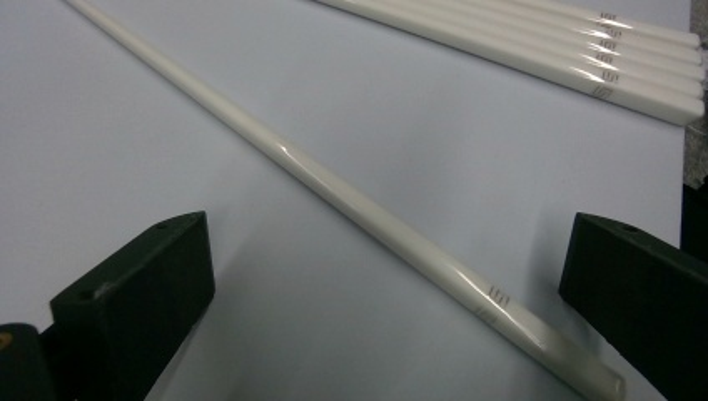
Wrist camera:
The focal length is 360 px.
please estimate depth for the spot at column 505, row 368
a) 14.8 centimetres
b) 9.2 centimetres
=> b) 9.2 centimetres
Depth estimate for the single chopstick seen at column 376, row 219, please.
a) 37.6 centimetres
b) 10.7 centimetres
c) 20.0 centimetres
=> b) 10.7 centimetres
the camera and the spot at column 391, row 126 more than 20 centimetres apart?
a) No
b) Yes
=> a) No
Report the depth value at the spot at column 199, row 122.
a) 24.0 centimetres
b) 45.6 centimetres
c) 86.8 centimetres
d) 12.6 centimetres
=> d) 12.6 centimetres
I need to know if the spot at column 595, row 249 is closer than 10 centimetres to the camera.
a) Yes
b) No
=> a) Yes
